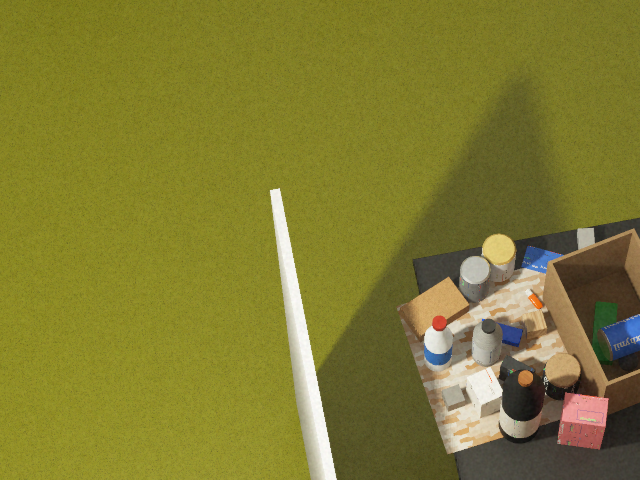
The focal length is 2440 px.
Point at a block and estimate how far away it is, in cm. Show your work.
Pixel: (534, 324)
Edge pixels: (531, 312), (537, 336)
Size in the image = sqrt((537 - 531)**2 + (336 - 312)**2) = 25 px
True size ~ 5.4 cm
Distance from the camera = focal length * true size / size in the image = 2440 * 5.4 / 25 = 527.0 cm
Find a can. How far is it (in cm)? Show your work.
Pixel: (474, 279)
Edge pixels: (460, 278), (489, 280)
Size in the image = sqrt((489 - 460)**2 + (280 - 278)**2) = 29 px
True size ~ 6.2 cm
Distance from the camera = focal length * true size / size in the image = 2440 * 6.2 / 29 = 521.7 cm
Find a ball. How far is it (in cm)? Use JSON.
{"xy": [628, 362], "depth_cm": 526.2}
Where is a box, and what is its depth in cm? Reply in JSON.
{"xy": [484, 392], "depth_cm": 519.3}
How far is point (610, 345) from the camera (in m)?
5.216
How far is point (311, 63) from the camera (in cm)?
657.8
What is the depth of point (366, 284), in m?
6.332
